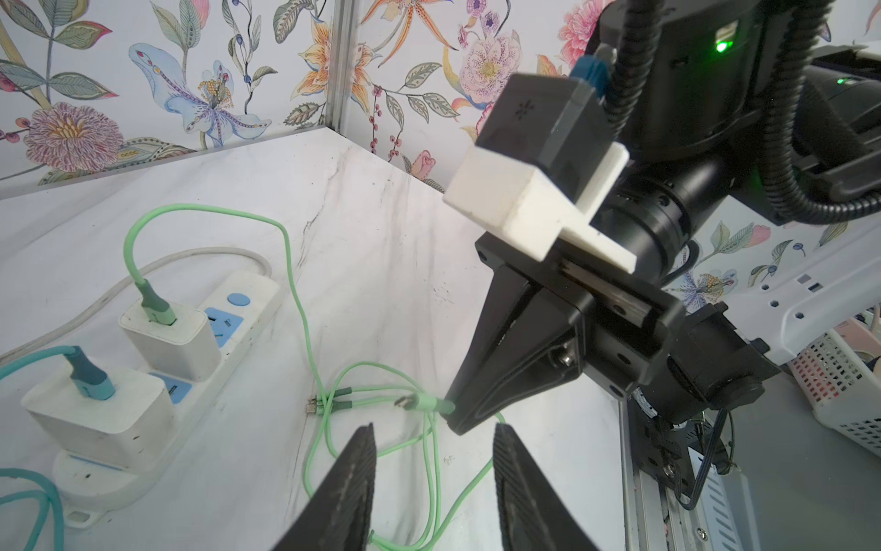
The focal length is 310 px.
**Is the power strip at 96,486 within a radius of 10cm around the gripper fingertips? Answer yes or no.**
No.

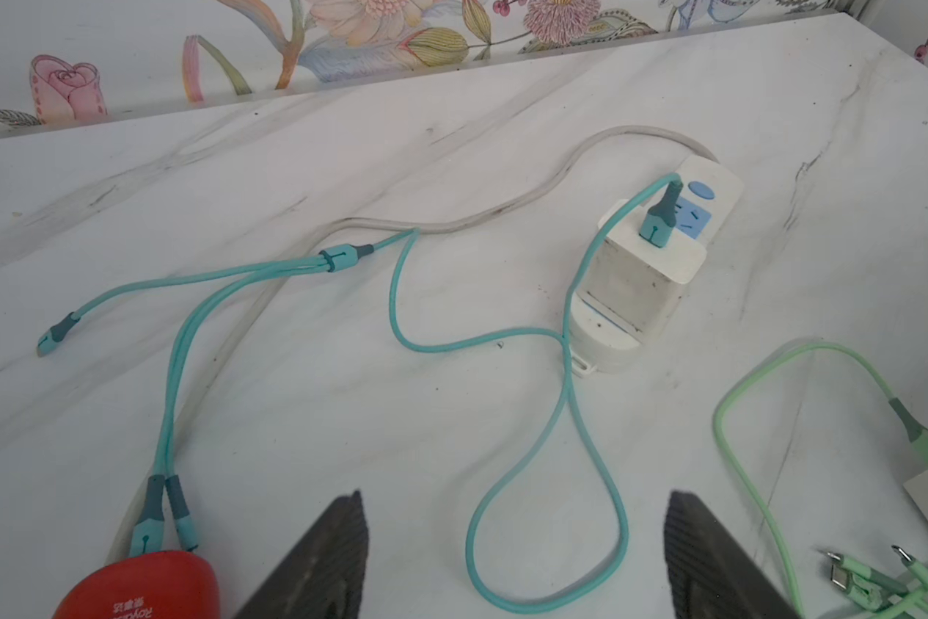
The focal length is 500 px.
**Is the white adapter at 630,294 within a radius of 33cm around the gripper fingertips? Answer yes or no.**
Yes.

